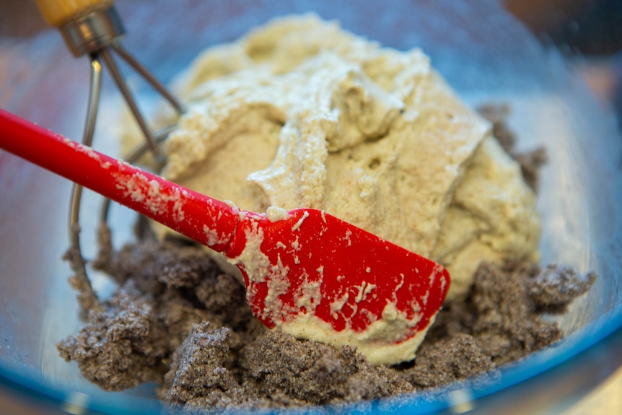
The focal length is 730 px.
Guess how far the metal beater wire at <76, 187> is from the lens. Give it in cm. I'd estimate 30.5cm.
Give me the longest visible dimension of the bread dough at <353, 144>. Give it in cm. Best guess, 16.0cm.
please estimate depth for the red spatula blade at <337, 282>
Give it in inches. Close to 10.7in.
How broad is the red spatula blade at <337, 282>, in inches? It's about 1.7in across.
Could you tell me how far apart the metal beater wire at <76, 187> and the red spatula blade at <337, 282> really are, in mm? They're about 118mm apart.
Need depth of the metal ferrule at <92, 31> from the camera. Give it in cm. It's about 29.8cm away.
